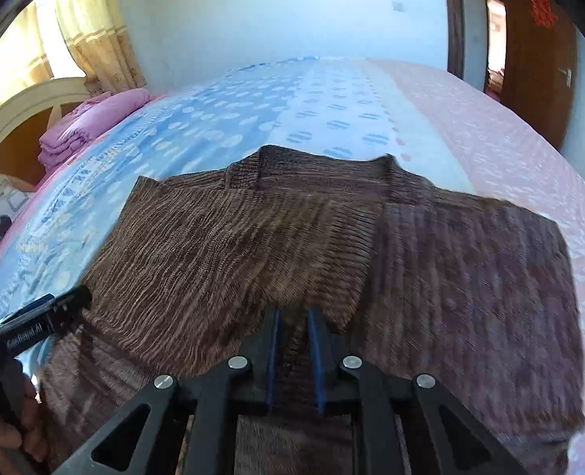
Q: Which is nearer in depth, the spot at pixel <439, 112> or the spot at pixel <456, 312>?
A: the spot at pixel <456, 312>
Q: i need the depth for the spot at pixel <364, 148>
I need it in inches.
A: roughly 9.6 inches
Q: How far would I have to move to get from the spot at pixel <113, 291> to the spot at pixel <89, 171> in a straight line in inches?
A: roughly 18.3 inches
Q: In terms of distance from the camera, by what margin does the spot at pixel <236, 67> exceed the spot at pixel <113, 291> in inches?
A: roughly 60.1 inches
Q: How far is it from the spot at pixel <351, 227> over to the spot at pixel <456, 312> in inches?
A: roughly 3.4 inches
